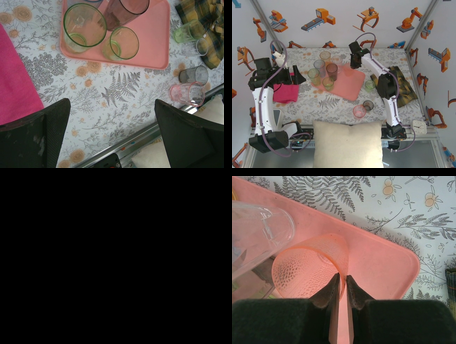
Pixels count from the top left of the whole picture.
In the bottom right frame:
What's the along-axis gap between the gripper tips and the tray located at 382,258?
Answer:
0.06 metres from the fingertips.
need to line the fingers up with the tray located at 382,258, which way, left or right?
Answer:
Right!
